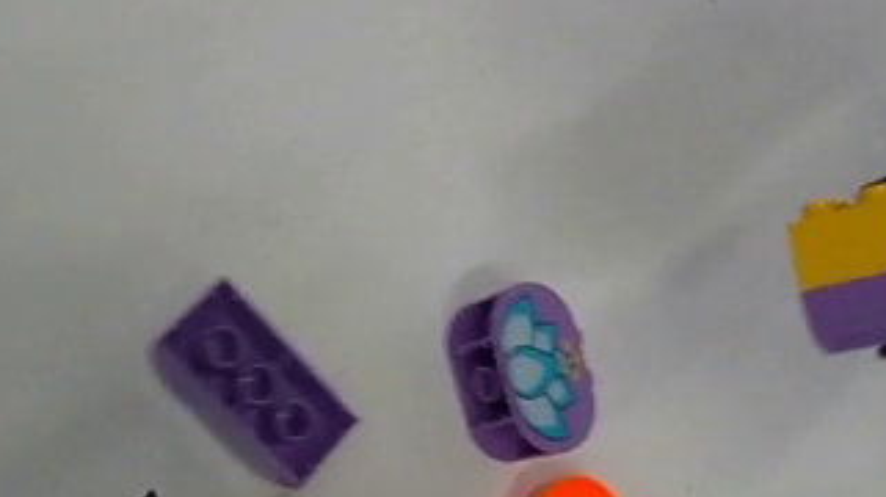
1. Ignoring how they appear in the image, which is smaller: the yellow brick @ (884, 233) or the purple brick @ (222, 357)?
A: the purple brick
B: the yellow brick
B: the yellow brick
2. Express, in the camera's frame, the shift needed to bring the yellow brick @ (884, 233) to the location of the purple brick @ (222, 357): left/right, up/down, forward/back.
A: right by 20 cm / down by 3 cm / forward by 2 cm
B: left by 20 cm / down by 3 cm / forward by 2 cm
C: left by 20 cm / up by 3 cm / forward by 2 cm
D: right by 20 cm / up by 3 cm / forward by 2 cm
B: left by 20 cm / down by 3 cm / forward by 2 cm
